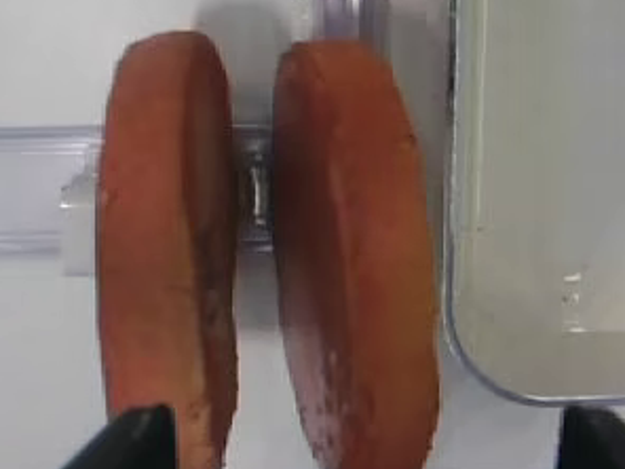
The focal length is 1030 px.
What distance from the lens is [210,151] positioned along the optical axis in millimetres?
209

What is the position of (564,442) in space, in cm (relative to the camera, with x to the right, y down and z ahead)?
(2.7, 2.2, 11.2)

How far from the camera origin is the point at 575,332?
288 mm

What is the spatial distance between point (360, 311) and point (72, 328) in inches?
5.17

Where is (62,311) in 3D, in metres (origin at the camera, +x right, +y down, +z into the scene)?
(-0.068, 0.021, 0.286)

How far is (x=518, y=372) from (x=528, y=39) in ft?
0.290

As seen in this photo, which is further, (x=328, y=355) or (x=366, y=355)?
(x=328, y=355)

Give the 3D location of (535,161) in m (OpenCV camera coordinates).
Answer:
(0.059, -0.019, 0.273)

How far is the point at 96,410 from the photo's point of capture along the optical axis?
0.968 ft

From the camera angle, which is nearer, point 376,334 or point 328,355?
point 376,334

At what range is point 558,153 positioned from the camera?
10.72 inches

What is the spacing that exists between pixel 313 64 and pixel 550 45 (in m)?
0.088

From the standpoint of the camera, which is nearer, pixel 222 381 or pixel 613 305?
pixel 222 381

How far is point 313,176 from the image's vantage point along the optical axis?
0.664ft

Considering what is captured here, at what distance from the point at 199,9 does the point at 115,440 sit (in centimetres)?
17.3

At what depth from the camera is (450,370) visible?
29.1 cm

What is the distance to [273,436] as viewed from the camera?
0.985 feet

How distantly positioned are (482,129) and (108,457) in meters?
0.186

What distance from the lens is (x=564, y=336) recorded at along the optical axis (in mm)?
287

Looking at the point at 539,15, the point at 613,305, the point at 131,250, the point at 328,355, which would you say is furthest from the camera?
the point at 613,305

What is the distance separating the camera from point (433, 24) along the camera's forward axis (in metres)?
0.261

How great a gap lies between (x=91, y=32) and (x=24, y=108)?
0.087 feet

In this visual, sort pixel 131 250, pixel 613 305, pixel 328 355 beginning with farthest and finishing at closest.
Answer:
pixel 613 305 → pixel 328 355 → pixel 131 250
